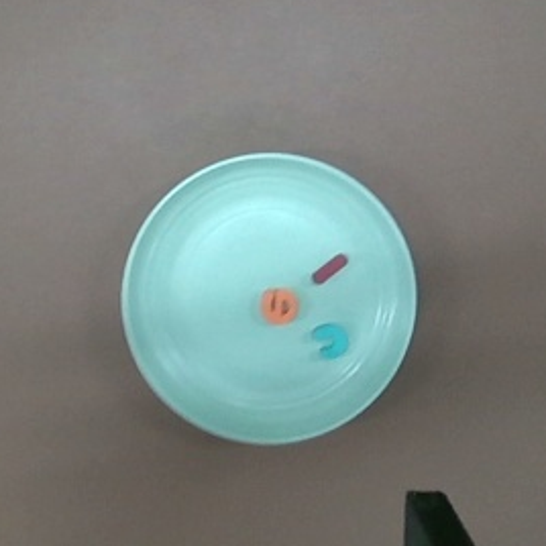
How broad is the round pale mint-green plate? I need it in centimeters.
approximately 19.8 centimetres
Need depth of the round pale mint-green plate from the camera. I need it in centimeters.
approximately 54.7 centimetres
